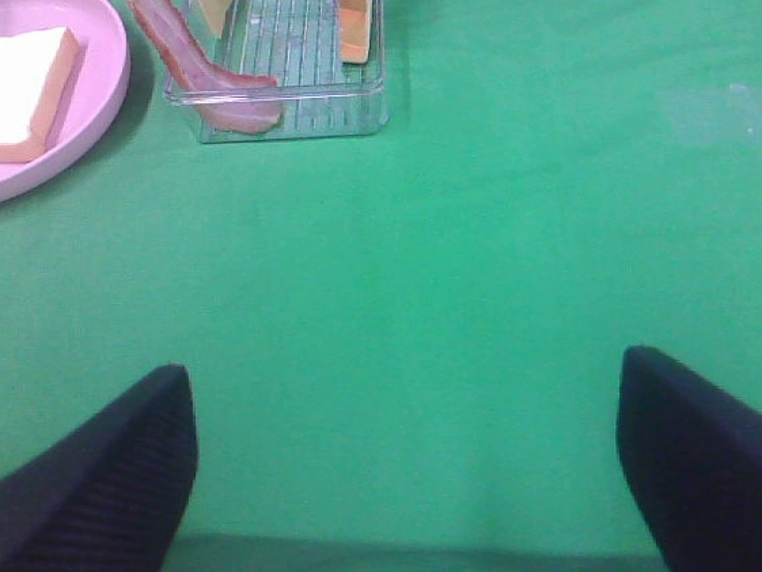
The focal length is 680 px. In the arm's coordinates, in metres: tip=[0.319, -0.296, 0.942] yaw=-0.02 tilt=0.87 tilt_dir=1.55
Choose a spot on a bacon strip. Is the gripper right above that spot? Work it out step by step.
Bacon strip: at (160, 21)
Going straight down, the gripper lands at: (382, 523)
Offset right in the image: about -0.127 m
Offset up in the image: about 0.260 m
Image right, in the arm's axes = (cos(yaw), sin(yaw)) = (cos(-0.02), sin(-0.02)) = (1.000, -0.020)
Image up, in the arm's axes = (-sin(yaw), cos(yaw)) = (0.020, 1.000)
Move = offset right * image right + offset up * image up = -0.127 * (1.000, -0.020) + 0.260 * (0.020, 1.000) = (-0.122, 0.263) m
New position = tip + move = (0.319, -0.296) + (-0.122, 0.263) = (0.197, -0.033) m
Distance to move = sqrt((-0.122)^2 + 0.263^2) = 0.290 m
Lined up (within 0.02 m)? 0.290 >= 0.02, so no
